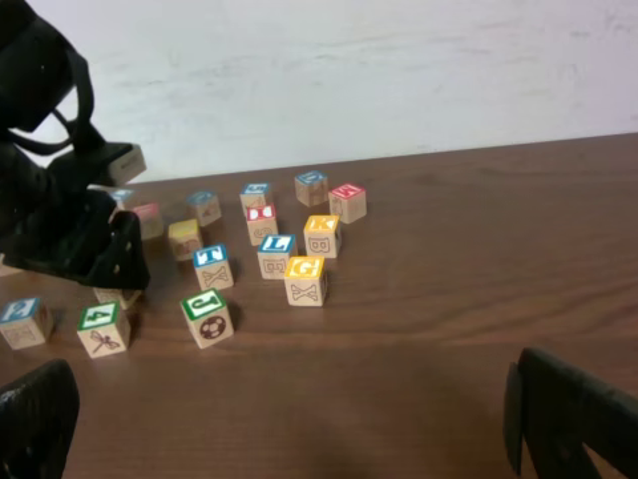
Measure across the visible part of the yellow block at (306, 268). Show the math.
Actual span: about 3.0 cm
Opposite edges: (286, 268), (322, 268)
Span in pixels = 322 - 286 = 36 px
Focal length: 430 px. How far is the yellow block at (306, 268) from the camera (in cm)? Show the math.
Distance = focal length * actual span / span in pixels = 430 * 3.0 / 36 = 35.8 cm
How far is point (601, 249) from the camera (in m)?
0.368
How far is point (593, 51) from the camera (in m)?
0.514
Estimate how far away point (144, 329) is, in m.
0.365
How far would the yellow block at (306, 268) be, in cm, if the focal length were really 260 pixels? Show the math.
Distance = focal length * actual span / span in pixels = 260 * 3.0 / 36 = 21.7 cm
